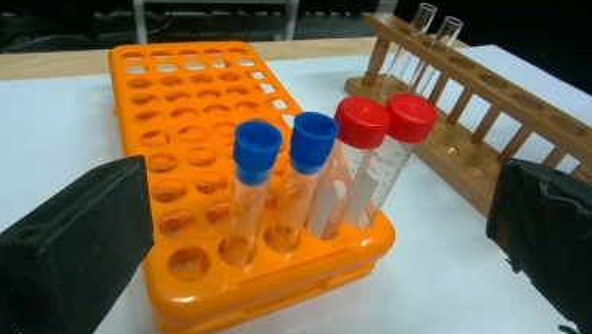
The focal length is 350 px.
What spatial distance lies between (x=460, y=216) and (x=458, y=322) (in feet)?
0.297

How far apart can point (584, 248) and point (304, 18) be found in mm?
2538

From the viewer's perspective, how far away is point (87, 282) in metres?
0.064

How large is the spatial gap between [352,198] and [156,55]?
22.0 centimetres

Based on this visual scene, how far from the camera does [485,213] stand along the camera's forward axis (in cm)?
27.7

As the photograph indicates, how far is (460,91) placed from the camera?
0.442m

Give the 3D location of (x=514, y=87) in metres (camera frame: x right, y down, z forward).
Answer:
(0.166, -0.061, 0.266)

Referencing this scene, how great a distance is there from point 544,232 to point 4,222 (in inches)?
10.22

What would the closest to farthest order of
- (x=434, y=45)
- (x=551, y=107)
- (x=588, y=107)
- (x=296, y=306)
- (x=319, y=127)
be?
(x=319, y=127) < (x=296, y=306) < (x=551, y=107) < (x=434, y=45) < (x=588, y=107)

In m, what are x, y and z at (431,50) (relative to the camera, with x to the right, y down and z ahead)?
(0.117, -0.102, 0.302)

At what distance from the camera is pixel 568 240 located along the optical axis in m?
0.068

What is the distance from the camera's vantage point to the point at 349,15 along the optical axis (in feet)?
8.350

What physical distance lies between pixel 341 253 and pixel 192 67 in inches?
8.08

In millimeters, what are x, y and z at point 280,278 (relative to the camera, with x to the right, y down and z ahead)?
(-7, 50, 157)

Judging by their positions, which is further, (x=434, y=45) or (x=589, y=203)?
(x=434, y=45)

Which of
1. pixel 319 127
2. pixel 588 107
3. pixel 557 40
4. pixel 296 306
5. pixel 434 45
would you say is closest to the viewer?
pixel 319 127

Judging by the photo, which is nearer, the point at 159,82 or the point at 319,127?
the point at 319,127

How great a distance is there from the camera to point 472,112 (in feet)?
1.331

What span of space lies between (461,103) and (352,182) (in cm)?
23.6

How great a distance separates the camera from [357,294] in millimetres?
209

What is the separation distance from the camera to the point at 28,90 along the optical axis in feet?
0.973

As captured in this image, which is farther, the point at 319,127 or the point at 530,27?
the point at 530,27

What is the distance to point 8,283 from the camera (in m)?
0.055
